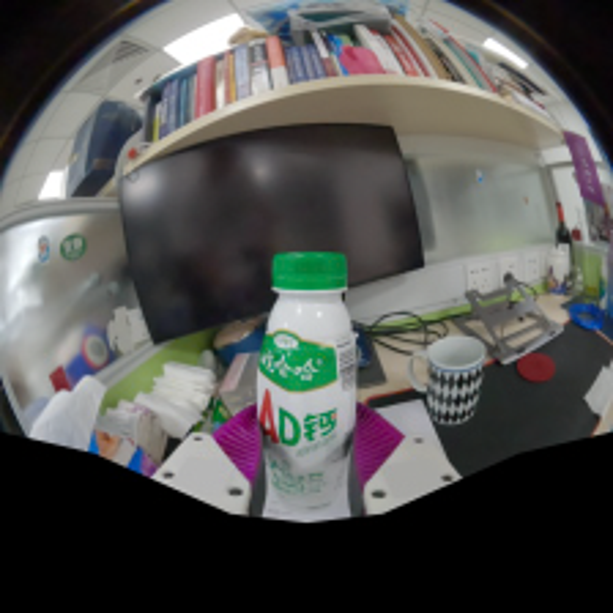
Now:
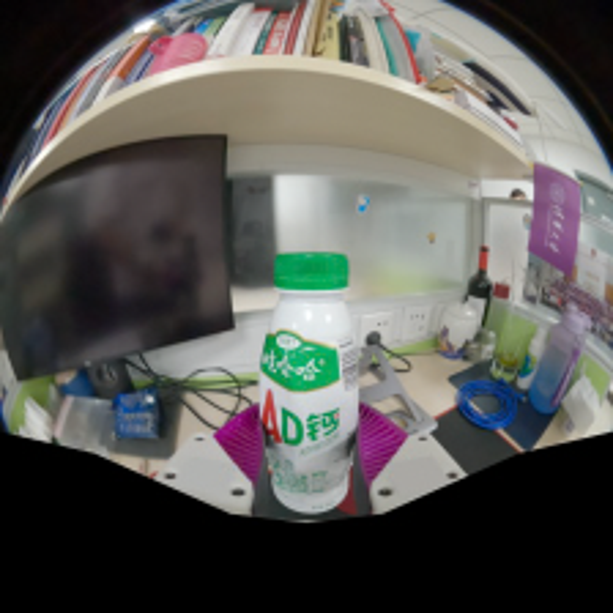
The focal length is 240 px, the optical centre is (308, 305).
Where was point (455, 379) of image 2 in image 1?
[564, 305]
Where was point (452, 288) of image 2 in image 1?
[547, 240]
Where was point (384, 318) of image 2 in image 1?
[512, 262]
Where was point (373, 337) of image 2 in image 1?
[508, 276]
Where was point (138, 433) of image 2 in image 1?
hidden
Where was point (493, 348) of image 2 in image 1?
[582, 279]
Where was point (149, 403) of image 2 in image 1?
hidden
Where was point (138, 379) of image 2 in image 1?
hidden
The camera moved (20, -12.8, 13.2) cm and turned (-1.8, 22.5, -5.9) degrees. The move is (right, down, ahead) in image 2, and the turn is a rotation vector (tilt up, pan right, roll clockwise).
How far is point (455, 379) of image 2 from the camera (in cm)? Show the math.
Match in image 1: (564, 305)
Lens distortion: too large to triangulate
Estimated depth ≈ 49.2 cm
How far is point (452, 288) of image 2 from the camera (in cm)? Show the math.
Match in image 1: (547, 240)
Lens distortion: too large to triangulate
Estimated depth ≈ 63.8 cm
